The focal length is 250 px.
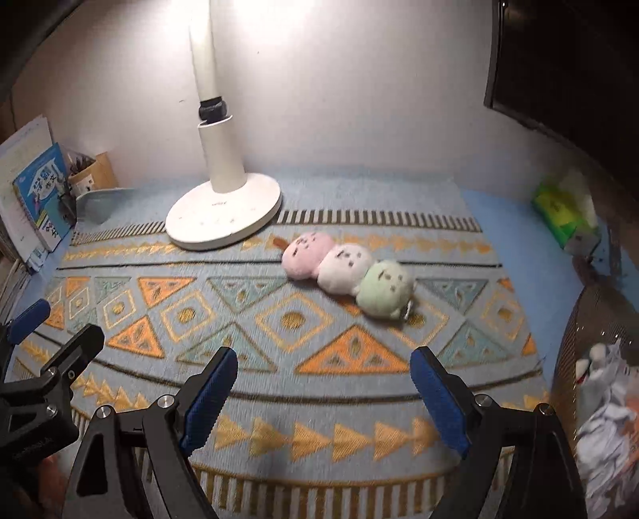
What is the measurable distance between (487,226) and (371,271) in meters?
0.219

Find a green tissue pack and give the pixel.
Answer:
(563, 212)

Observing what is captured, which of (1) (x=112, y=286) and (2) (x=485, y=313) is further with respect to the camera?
(1) (x=112, y=286)

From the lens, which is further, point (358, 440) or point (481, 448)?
point (358, 440)

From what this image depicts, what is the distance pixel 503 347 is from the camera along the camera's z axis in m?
0.169

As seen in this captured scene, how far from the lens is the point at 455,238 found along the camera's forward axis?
258mm

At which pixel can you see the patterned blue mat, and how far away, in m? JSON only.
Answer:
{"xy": [280, 399], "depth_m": 0.154}

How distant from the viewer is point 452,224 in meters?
0.275

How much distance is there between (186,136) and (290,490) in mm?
450

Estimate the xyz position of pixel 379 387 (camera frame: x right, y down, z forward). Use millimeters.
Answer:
(40, 73, 158)

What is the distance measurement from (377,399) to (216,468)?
0.122m

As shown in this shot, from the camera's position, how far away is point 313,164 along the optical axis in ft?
1.115

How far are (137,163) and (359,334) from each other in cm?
46.6

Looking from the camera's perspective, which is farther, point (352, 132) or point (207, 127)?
point (352, 132)

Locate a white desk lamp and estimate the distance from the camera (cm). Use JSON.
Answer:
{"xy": [224, 216], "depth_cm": 26.4}

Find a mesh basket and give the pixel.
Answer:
(567, 359)

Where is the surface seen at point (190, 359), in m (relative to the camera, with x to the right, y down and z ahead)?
(-0.106, 0.062, 0.171)

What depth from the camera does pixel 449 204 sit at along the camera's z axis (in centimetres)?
30.2

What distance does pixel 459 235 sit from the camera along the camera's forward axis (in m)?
0.262

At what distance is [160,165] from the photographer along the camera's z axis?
1.077ft

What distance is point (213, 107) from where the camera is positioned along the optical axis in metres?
0.215
